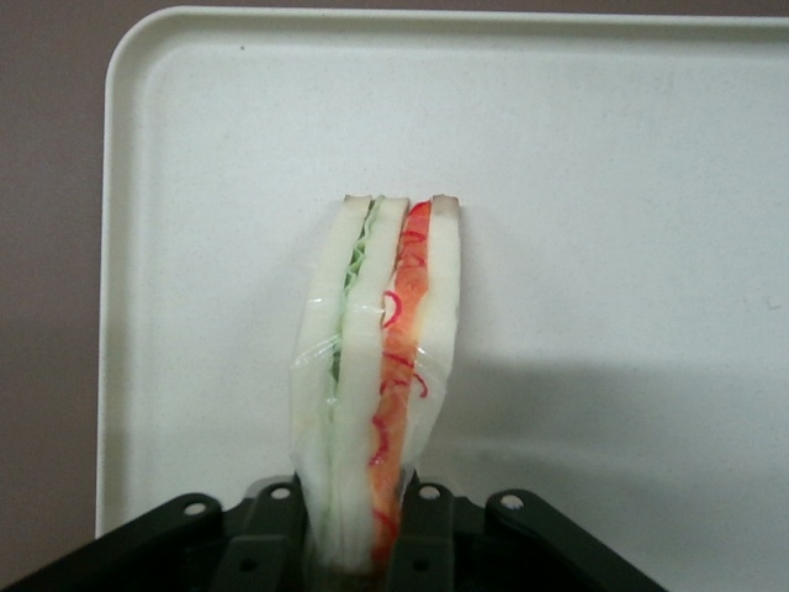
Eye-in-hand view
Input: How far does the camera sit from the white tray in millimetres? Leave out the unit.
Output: 194
